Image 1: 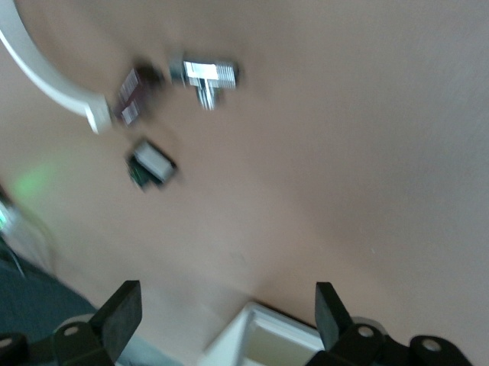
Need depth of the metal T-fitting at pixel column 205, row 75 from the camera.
24.8 cm
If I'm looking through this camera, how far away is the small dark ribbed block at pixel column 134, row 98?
27.3 cm
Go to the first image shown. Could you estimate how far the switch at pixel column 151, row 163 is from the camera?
32.7 cm
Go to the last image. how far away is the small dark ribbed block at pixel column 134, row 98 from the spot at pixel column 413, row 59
23.4 cm
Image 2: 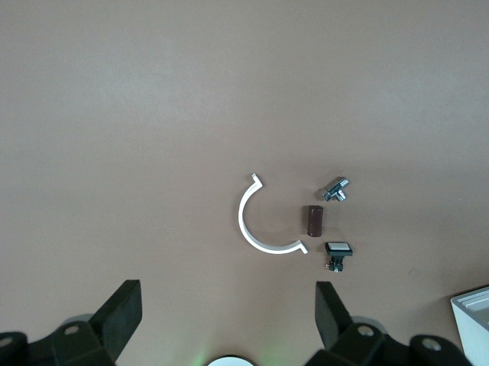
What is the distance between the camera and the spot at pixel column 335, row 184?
59.7 cm
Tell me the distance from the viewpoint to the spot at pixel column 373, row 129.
59.0 cm
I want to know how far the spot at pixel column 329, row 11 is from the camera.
54.6 cm
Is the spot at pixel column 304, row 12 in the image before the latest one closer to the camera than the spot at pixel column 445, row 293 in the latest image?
yes
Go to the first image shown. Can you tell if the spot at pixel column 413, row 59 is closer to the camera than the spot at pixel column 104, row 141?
yes
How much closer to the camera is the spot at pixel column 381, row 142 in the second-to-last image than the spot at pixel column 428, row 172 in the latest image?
34.5 cm
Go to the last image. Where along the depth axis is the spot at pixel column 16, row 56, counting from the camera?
56.8 cm
